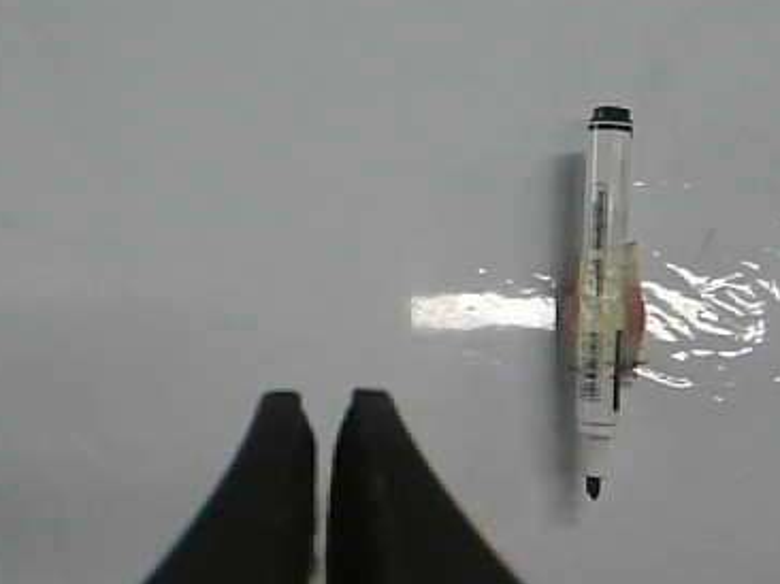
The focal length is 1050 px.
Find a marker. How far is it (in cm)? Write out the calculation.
Location: (608, 273)
Endpoints: (609, 107), (609, 457)
Size in the image = 457 - 107 = 350 px
Real size ≈ 12.7 cm
Depth = focal length × real size / size in the image = 1050 × 12.7 / 350 = 38.1 cm
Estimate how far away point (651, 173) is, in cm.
39.9
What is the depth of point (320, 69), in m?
0.41
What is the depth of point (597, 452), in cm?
36.5
